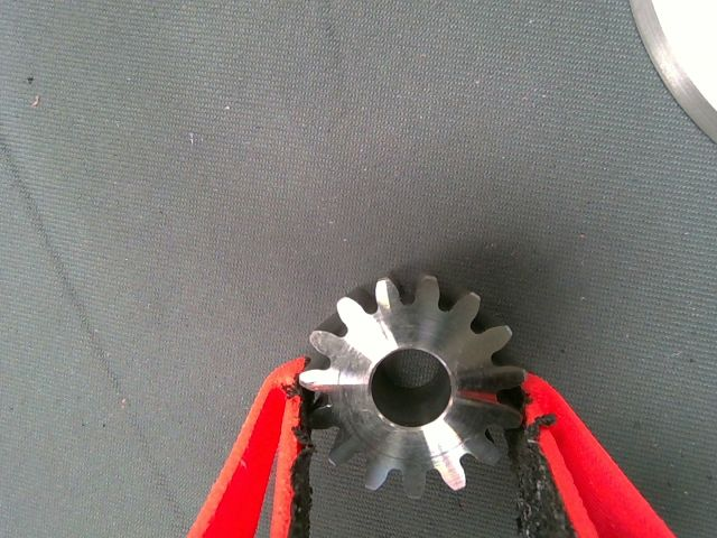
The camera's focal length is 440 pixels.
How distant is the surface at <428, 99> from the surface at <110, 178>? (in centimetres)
about 8.6 centimetres
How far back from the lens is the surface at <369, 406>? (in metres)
about 0.082 metres
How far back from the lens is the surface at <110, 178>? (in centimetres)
about 11.6 centimetres
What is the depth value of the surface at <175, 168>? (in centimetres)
about 11.4 centimetres
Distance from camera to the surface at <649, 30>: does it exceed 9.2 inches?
no
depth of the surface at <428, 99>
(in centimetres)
about 10.7 centimetres
